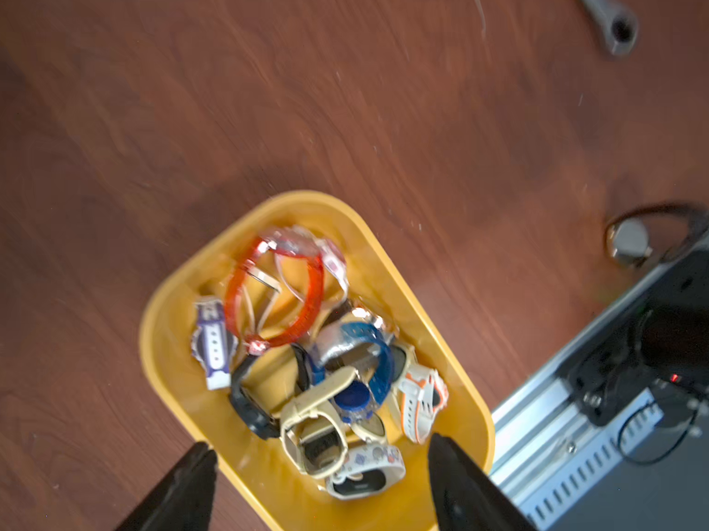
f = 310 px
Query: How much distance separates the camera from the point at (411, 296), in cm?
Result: Its depth is about 22.1 cm.
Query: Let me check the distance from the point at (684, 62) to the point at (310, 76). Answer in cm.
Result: About 37.2 cm.
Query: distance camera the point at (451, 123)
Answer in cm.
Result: I'd estimate 29.0 cm.
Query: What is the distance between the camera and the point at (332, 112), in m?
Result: 0.265 m from the camera.
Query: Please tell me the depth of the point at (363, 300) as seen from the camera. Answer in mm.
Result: Close to 266 mm.
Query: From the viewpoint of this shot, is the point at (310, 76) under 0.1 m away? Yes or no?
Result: No
